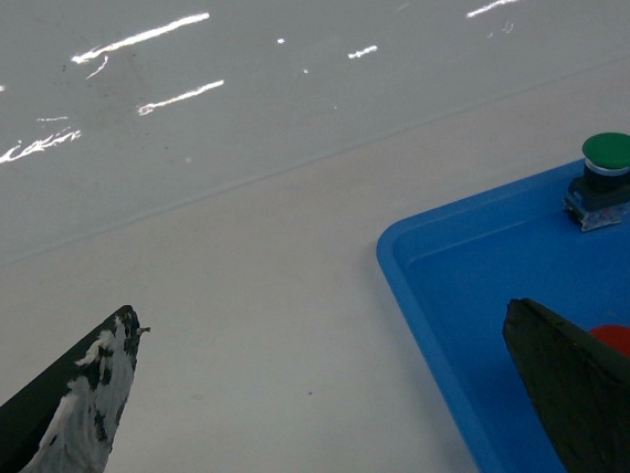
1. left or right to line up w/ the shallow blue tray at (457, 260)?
Right
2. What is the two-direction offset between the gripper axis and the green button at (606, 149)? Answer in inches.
Right by 8.8 in; down by 1.9 in
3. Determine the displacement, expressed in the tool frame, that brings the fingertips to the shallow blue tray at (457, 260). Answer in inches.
Right by 5.3 in; down by 5.9 in; forward by 9.1 in
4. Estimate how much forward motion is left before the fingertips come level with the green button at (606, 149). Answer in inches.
9.0 in
